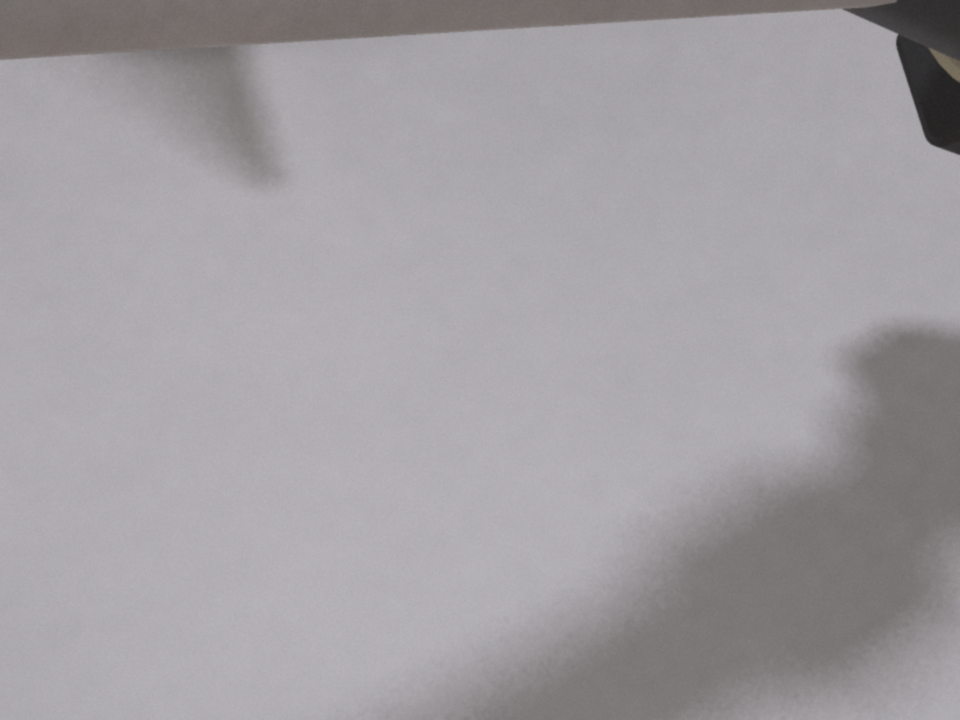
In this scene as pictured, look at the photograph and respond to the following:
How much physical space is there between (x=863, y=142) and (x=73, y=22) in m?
0.553

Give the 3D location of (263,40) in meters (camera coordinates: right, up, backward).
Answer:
(-0.034, 0.050, -0.266)

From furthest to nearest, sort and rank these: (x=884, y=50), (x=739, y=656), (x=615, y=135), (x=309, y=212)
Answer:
(x=884, y=50)
(x=615, y=135)
(x=309, y=212)
(x=739, y=656)

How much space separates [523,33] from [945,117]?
1.137 ft

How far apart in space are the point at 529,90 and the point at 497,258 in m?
0.139

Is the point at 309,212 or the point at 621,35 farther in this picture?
the point at 621,35

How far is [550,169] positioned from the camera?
715mm

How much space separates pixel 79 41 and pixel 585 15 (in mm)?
101

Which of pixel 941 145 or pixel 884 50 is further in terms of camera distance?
pixel 884 50

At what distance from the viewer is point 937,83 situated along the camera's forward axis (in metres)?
0.503

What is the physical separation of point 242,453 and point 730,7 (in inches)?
11.17

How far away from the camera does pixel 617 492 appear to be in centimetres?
55.2

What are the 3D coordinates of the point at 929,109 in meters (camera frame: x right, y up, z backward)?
(0.134, 0.075, -0.505)

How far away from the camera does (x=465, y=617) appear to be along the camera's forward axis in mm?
506

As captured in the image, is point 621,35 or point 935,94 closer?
point 935,94

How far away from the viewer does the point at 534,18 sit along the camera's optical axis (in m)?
0.298

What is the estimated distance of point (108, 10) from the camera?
23.7 centimetres

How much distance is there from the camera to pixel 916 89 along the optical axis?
50.7 centimetres

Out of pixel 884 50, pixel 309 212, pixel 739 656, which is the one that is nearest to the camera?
pixel 739 656

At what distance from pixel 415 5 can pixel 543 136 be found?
0.466 metres

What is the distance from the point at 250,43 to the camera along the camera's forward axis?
271 millimetres

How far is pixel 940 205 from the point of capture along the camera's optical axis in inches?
27.51

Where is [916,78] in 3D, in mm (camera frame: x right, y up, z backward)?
(131, 84, -507)
